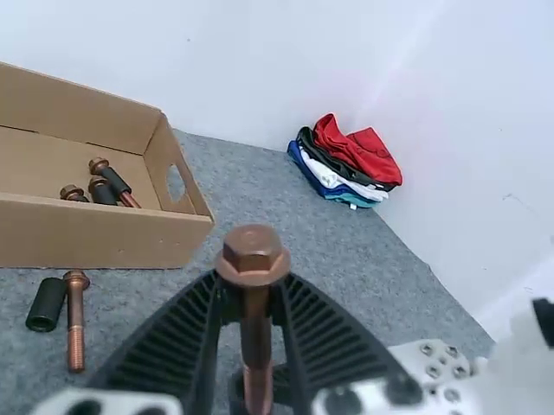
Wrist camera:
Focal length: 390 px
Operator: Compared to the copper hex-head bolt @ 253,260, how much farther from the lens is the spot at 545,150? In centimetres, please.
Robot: 45.8
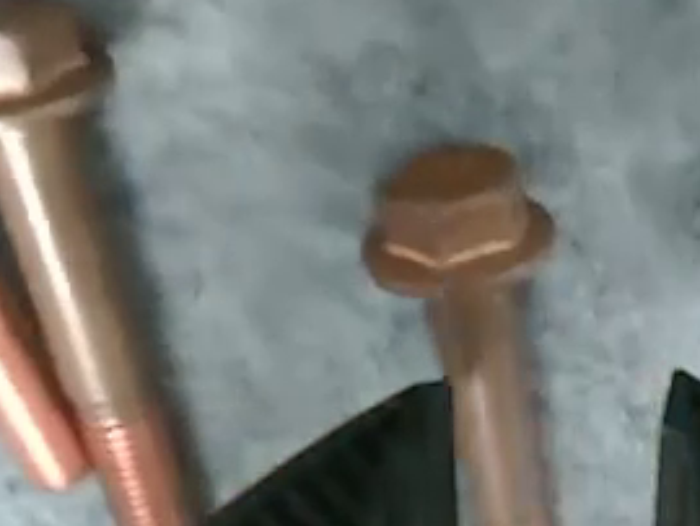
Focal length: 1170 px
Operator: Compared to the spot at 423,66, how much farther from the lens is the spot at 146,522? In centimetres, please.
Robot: 2.3
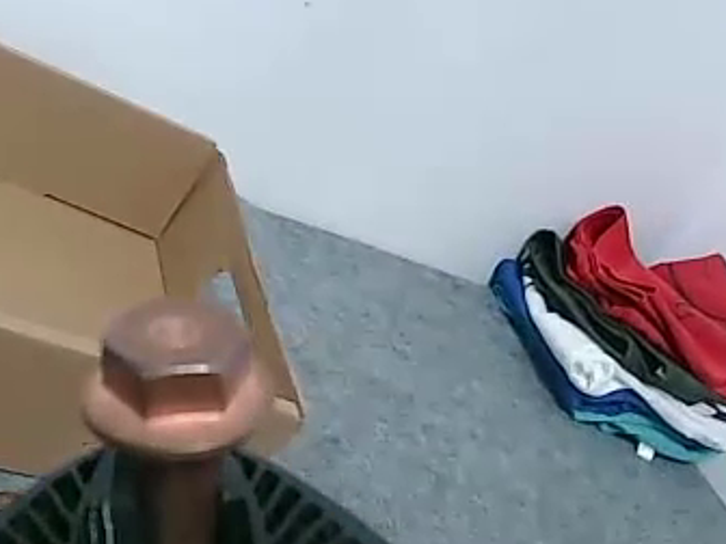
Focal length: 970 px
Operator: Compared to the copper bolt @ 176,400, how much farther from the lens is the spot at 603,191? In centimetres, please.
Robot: 65.5
